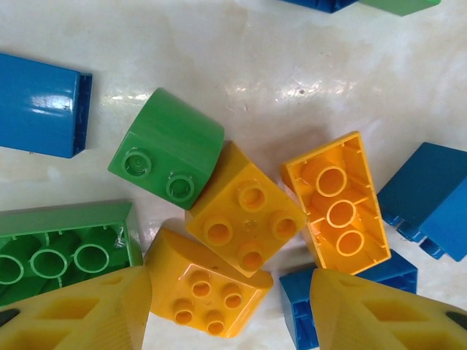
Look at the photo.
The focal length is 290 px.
Suppose a straight sweep across the picture passes the blue brick @ (424, 198) and then the yellow brick @ (242, 216). Does it end on the right or left side?
=> left
Suppose two copies of the blue brick @ (424, 198) slid sideways at the same speed in opposite directions. Which way, right or left, is the one that exits the photo first going?
=> right
If you slide a sheet of paper down over the printed photo from its top edge, which of the yellow block @ (200, 293) or the blue brick @ (424, 198) gets hidden first?
=> the blue brick
Cropping away the lower part of the picture bit by bit, which of the blue brick @ (424, 198) or the yellow block @ (200, 293) is the last to remain?
=> the blue brick
